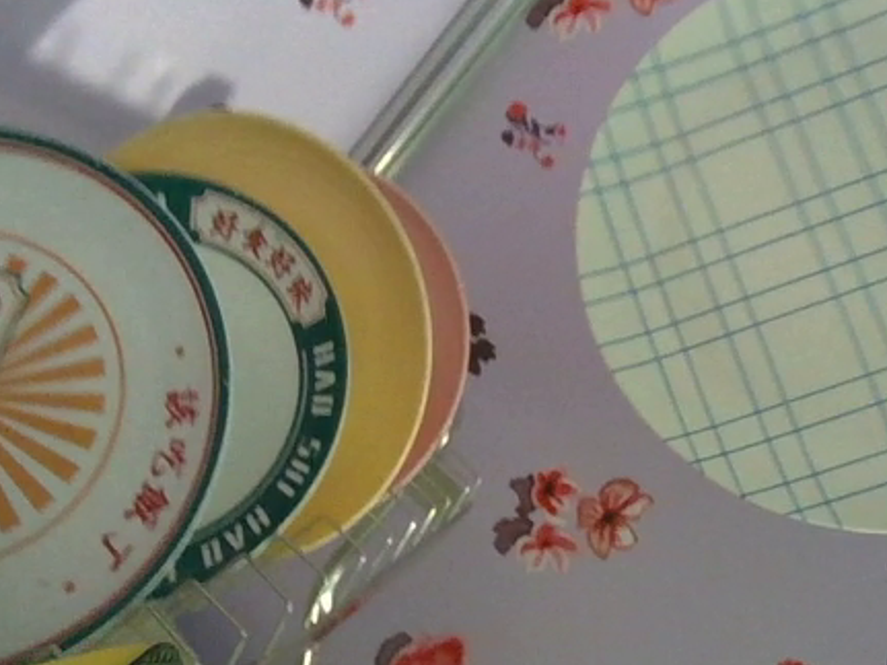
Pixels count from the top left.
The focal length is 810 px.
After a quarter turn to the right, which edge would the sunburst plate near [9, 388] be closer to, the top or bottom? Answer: top
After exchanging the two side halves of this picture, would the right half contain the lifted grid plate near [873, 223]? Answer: no
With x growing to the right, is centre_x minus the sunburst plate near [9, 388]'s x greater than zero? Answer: yes
